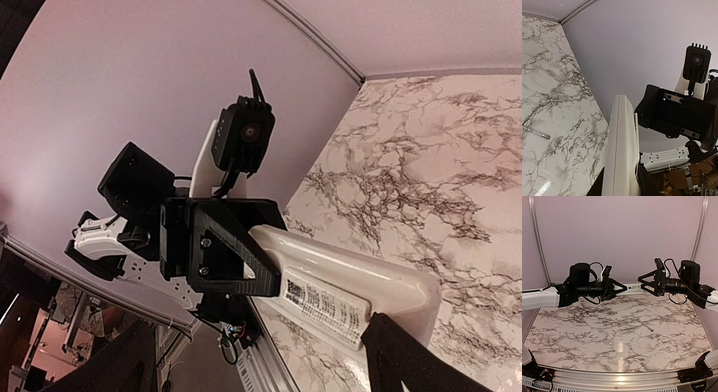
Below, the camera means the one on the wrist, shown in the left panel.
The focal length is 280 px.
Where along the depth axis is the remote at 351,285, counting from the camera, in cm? Approximately 10.9 cm
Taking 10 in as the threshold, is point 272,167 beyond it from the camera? Yes
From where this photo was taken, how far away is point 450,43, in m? Approximately 0.436 m
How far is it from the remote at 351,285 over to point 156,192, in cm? Approximately 20.4 cm
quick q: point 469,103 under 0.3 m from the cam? No
